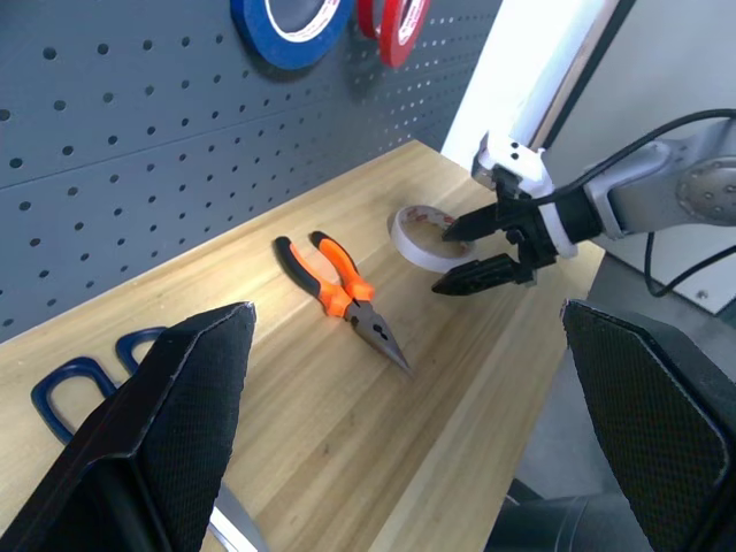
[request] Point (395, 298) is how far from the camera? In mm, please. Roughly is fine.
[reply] About 387 mm
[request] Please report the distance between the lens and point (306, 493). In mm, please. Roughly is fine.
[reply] About 253 mm
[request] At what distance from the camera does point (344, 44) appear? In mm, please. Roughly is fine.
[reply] About 373 mm
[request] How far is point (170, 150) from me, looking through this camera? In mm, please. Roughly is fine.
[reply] About 293 mm
